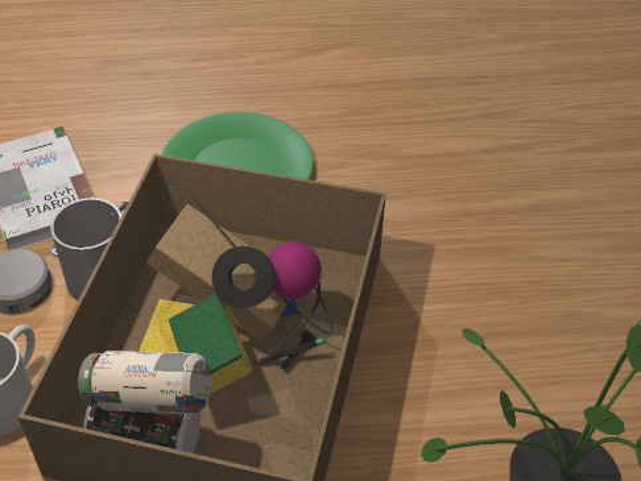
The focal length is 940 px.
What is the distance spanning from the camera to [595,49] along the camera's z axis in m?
1.550

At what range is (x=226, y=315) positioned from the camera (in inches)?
41.04

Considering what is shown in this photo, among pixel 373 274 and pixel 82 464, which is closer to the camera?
pixel 82 464

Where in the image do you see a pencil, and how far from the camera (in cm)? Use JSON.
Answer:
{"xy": [290, 352], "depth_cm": 110.5}

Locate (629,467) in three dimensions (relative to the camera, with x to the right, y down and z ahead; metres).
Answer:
(0.335, 0.246, 1.039)

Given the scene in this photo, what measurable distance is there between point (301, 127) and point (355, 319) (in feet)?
1.498

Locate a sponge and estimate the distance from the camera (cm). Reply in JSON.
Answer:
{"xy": [211, 340], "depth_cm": 102.5}

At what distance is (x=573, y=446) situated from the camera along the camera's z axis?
0.946m

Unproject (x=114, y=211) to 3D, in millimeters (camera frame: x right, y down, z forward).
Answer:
(-255, -36, 1149)

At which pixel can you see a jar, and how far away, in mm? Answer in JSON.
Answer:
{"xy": [145, 381], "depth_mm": 921}

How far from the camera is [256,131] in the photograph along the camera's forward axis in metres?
1.387

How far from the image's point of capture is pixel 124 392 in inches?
36.58

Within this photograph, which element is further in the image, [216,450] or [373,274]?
[373,274]

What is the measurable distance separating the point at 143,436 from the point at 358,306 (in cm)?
27.1

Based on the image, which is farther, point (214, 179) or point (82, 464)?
point (214, 179)

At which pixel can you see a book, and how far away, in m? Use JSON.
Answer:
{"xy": [32, 183], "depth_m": 1.280}

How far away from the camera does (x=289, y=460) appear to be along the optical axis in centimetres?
103.0

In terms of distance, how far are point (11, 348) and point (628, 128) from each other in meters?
0.935

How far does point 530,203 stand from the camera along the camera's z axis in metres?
1.309

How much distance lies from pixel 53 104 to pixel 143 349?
1.755ft

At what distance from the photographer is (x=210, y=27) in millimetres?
1580
